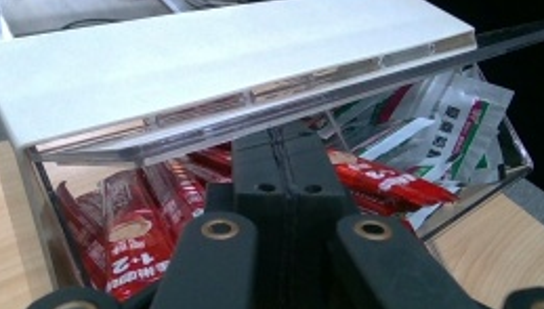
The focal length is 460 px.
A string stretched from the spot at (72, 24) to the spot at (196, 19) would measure 181.2 centimeters.
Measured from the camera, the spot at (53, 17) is 179.5 centimeters away.
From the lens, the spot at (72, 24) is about 179.5 centimeters away.
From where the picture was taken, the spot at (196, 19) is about 22.0 centimeters away.
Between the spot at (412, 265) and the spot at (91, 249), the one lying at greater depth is the spot at (91, 249).
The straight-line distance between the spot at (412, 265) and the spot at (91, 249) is 13.7 centimeters.
